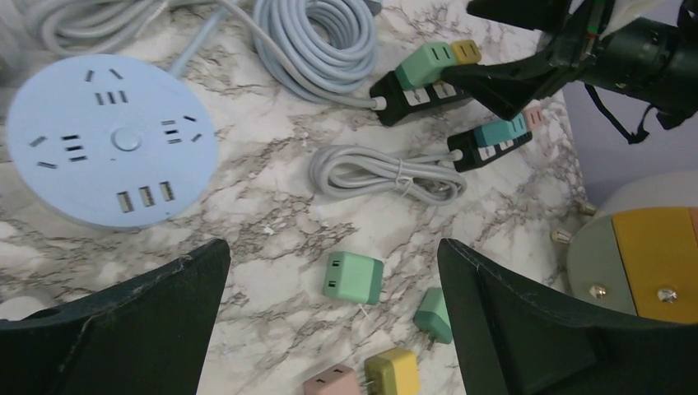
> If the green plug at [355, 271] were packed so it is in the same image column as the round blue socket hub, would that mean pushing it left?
yes
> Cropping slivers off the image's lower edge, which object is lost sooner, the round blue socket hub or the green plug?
the green plug
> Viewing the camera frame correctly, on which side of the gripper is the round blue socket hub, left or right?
left
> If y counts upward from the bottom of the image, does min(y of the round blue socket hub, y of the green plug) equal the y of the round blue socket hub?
no
